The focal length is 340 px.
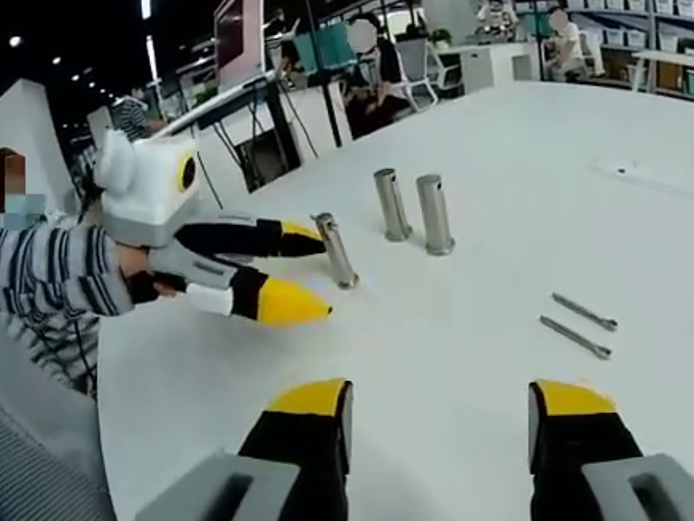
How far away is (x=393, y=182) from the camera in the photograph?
285 mm

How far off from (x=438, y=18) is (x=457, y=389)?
6.319 m

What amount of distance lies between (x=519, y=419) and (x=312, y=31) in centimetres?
179.4

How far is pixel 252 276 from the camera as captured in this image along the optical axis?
0.184m

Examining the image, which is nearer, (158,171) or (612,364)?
(612,364)

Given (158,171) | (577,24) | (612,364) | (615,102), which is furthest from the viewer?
(577,24)

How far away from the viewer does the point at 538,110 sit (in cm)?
54.8

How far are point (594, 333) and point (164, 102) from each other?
480.1 centimetres

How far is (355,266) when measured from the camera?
301 mm

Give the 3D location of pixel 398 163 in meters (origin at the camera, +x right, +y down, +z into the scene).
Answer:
(0.074, -0.143, 0.477)

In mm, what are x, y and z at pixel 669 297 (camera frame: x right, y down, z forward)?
(219, 32, 152)

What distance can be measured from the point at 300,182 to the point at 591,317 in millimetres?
451

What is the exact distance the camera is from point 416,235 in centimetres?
31.2

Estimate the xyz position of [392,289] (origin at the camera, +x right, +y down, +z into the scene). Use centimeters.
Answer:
(3.5, 2.3, 26.2)

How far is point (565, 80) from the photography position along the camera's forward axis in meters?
2.884

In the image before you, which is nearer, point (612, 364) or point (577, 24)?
point (612, 364)

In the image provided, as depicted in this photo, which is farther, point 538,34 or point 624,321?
point 538,34

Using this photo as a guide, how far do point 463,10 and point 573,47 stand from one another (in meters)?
2.573

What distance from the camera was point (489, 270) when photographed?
24.3cm

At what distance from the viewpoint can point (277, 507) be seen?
0.053 meters

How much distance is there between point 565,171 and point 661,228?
0.498ft

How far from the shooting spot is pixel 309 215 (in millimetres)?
412

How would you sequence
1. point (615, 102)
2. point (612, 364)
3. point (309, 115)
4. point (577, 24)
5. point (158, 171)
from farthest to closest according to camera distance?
1. point (577, 24)
2. point (309, 115)
3. point (615, 102)
4. point (158, 171)
5. point (612, 364)
